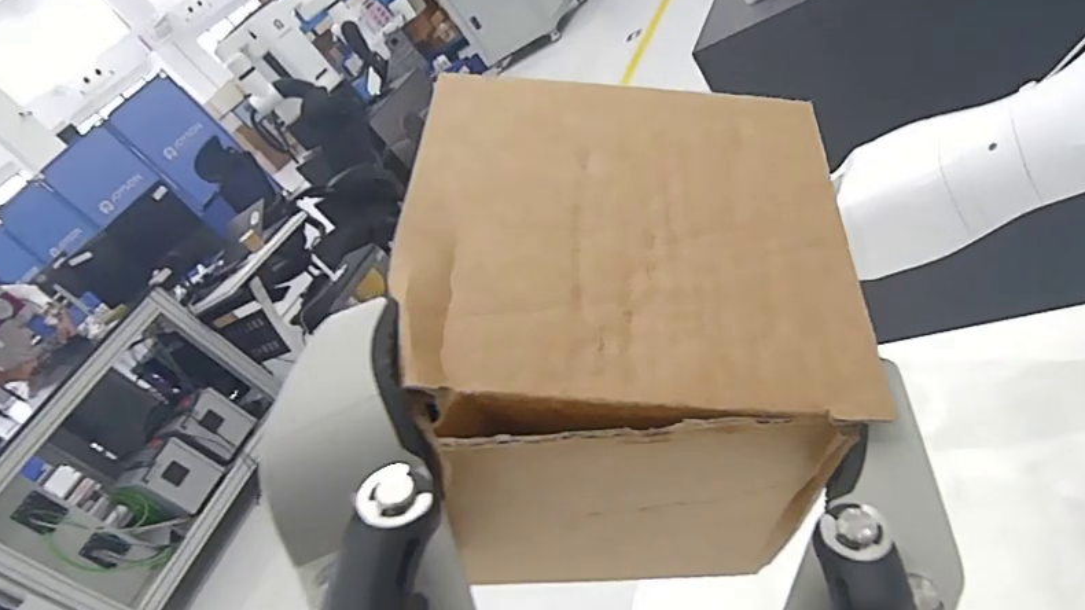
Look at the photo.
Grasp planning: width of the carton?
The true width of the carton is 78 millimeters.

